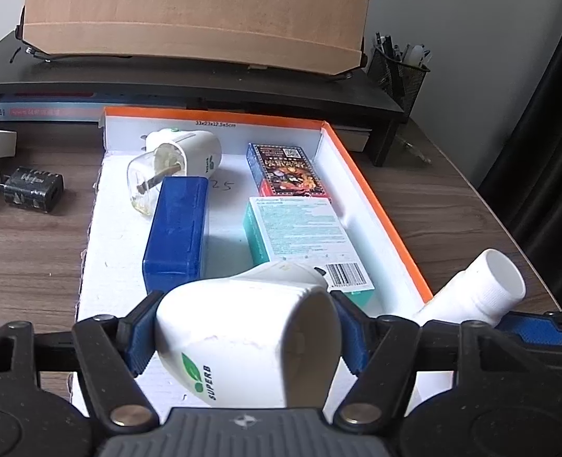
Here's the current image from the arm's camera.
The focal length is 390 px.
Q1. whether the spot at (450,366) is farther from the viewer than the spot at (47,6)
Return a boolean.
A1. false

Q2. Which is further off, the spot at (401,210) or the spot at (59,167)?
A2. the spot at (401,210)

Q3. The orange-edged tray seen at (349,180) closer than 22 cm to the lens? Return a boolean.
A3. false

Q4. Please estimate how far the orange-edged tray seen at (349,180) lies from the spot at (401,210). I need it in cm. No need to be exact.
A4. 9 cm

